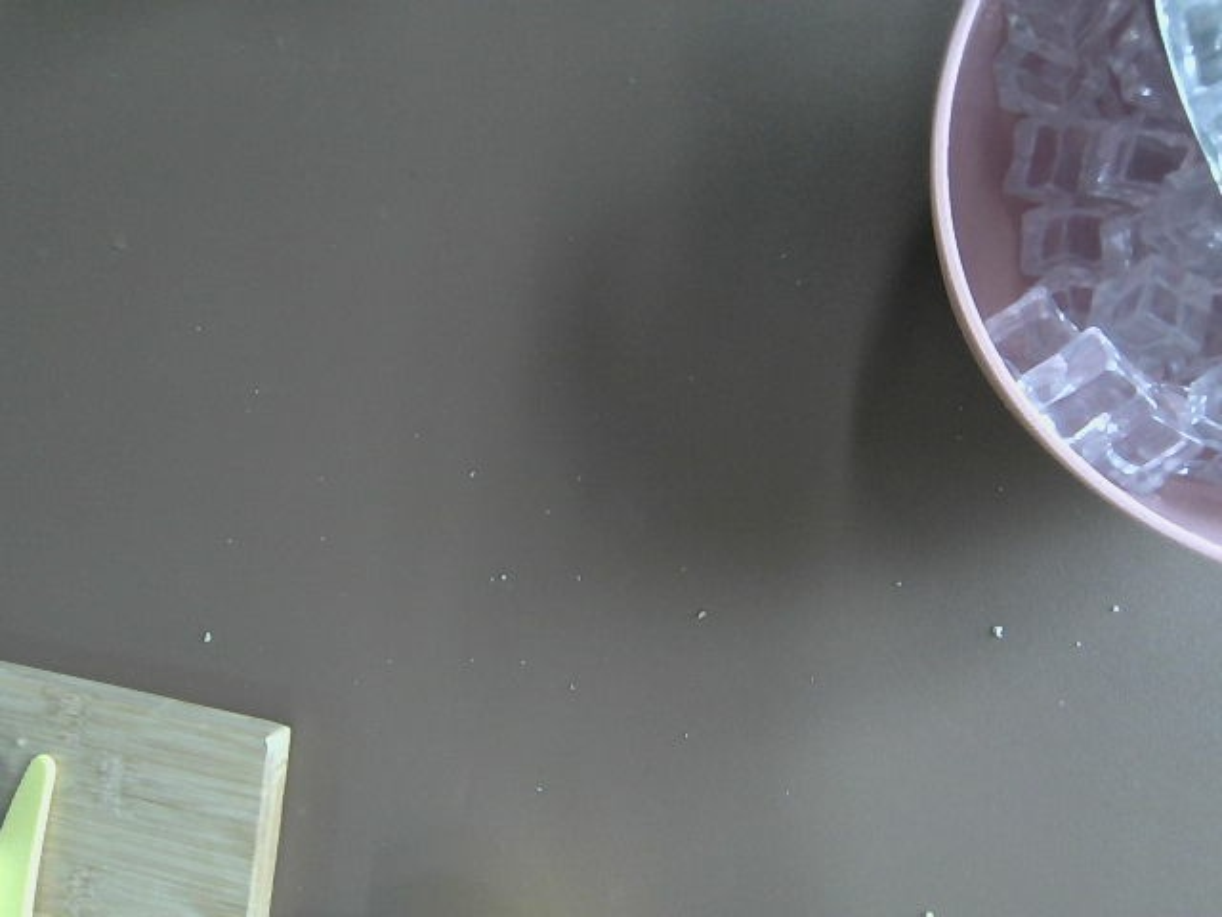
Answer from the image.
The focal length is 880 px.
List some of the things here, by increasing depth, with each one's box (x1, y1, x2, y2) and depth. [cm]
1. clear plastic ice cube: [1018, 329, 1153, 445], 22.7 cm
2. clear plastic ice cube: [1075, 388, 1205, 495], 23.0 cm
3. clear plastic ice cube: [1090, 256, 1214, 378], 23.3 cm
4. clear plastic ice cube: [1107, 4, 1186, 126], 23.8 cm
5. clear plastic ice cube: [985, 285, 1079, 376], 24.6 cm
6. clear plastic ice cube: [995, 42, 1106, 120], 24.9 cm
7. clear plastic ice cube: [1081, 117, 1197, 206], 24.9 cm
8. clear plastic ice cube: [1039, 266, 1100, 329], 25.6 cm
9. pink bowl: [932, 0, 1222, 560], 25.9 cm
10. clear plastic ice cube: [1002, 118, 1104, 203], 26.6 cm
11. clear plastic ice cube: [1020, 204, 1132, 277], 26.9 cm
12. wooden cutting board: [0, 663, 290, 917], 33.1 cm
13. green knife: [0, 755, 57, 917], 33.4 cm

